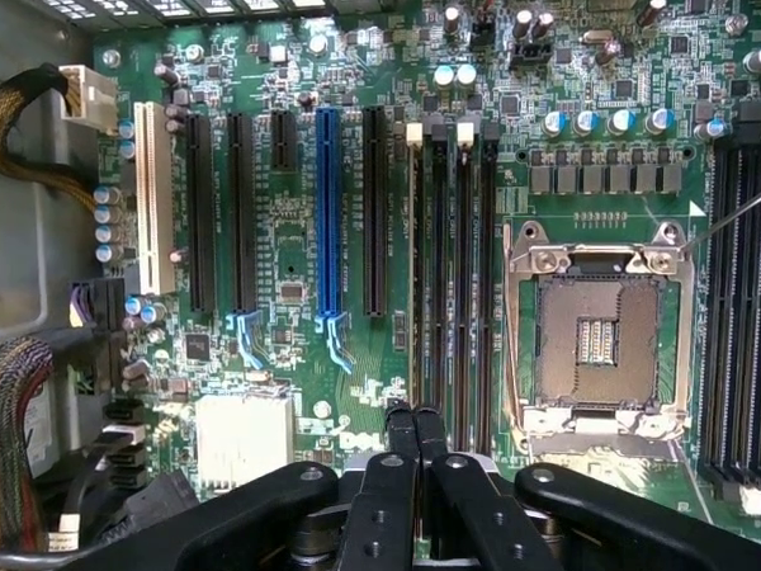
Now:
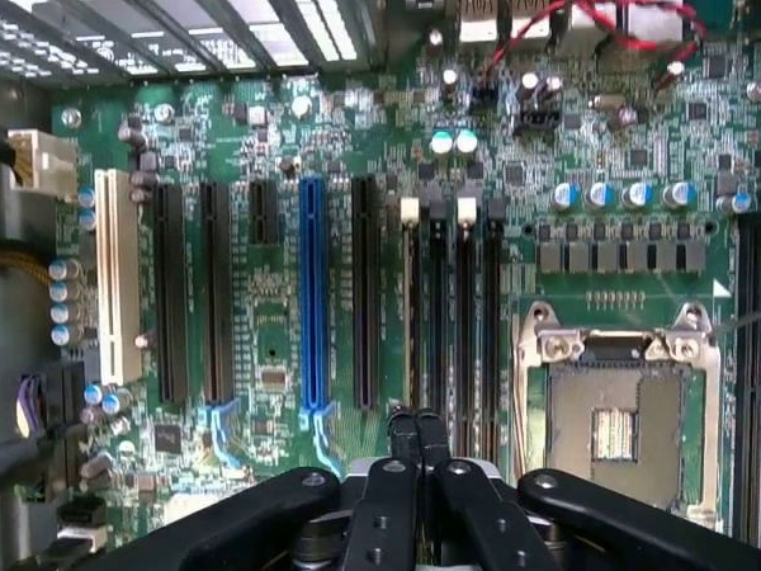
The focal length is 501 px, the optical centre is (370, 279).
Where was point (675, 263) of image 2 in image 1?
[654, 184]
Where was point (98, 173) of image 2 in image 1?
[137, 105]
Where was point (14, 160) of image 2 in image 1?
[66, 89]
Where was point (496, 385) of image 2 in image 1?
[491, 296]
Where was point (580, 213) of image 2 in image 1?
[569, 140]
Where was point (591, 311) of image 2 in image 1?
[578, 229]
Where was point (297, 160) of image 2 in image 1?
[314, 94]
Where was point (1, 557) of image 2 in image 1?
[58, 441]
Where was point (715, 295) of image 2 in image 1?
[691, 214]
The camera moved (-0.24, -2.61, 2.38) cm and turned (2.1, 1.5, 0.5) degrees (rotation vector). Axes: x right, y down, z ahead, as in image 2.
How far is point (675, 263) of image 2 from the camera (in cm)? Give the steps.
Match in image 1: (654, 184)
Lens distortion: small
Without the rotation = (654, 184) rotated by (-2.1, -1.5, -0.5) degrees = (634, 202)
Shift in y = 202 - 263 = -61 px
Pixels from centre = 202 - 279 = -77 px
Depth = (focal length × move down - pixels from centre × move ahead) / shift = (501 × (-2.61) - (-77) × 2.38) / (-61) = (-1307.61 - (-183.26)) / (-61) = -1124.35 / (-61) = 18.4 cm
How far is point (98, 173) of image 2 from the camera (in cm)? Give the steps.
Match in image 1: (137, 105)
Lens distortion: small
Without the rotation = (137, 105) rotated by (-2.1, -1.5, -0.5) degrees = (122, 125)
Shift in y = 125 - 173 = -48 px
Pixels from centre = 125 - 279 = -154 px
Depth = (focal length × move down - pixels from centre × move ahead) / shift = (501 × (-2.61) - (-154) × 2.38) / (-48) = (-1307.61 - (-366.52)) / (-48) = -941.09 / (-48) = 19.6 cm
